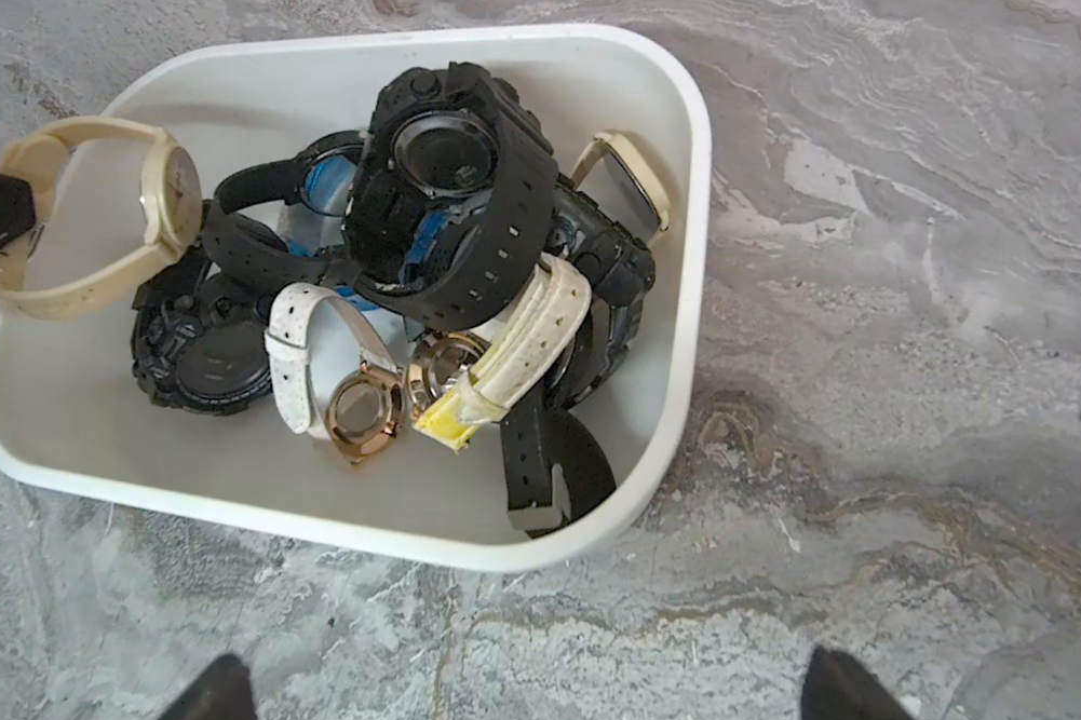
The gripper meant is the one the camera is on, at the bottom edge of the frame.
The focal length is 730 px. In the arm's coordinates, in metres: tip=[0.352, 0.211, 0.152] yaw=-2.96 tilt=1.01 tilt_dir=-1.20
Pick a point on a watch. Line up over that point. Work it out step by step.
Watch: pixel (546, 316)
Spot straight below the gripper: (672, 717)
Gap right in the image ≈ -0.019 m
Gap up in the image ≈ 0.087 m
Image right, in the arm's axes = (cos(yaw), sin(yaw)) = (cos(-2.96), sin(-2.96)) = (-0.984, -0.181)
Image up, in the arm's axes = (-sin(yaw), cos(yaw)) = (0.181, -0.984)
Move = gap right × image right + gap up × image up = -0.019 × (-0.984, -0.181) + 0.087 × (0.181, -0.984) = (0.034, -0.082) m
Goal = tip + move = (0.352, 0.211) + (0.034, -0.082) = (0.386, 0.129) m
Length of the move = √(0.034² + (-0.082)²) = 0.089 m
Lined up to begin with (within 0.02 m)? 0.089 ≥ 0.02, so no
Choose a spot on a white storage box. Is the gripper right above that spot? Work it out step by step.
White storage box: pixel (70, 430)
Spot straight below the gripper: (672, 717)
Gap right in the image ≈ -0.201 m
Gap up in the image ≈ 0.082 m
Image right, in the arm's axes = (cos(yaw), sin(yaw)) = (cos(-2.96), sin(-2.96)) = (-0.984, -0.181)
Image up, in the arm's axes = (-sin(yaw), cos(yaw)) = (0.181, -0.984)
Move = gap right × image right + gap up × image up = -0.201 × (-0.984, -0.181) + 0.082 × (0.181, -0.984) = (0.213, -0.044) m
Goal = tip + move = (0.352, 0.211) + (0.213, -0.044) = (0.565, 0.167) m
Length of the move = √(0.213² + (-0.044)²) = 0.217 m
Lined up (within 0.02 m)? 0.217 ≥ 0.02, so no
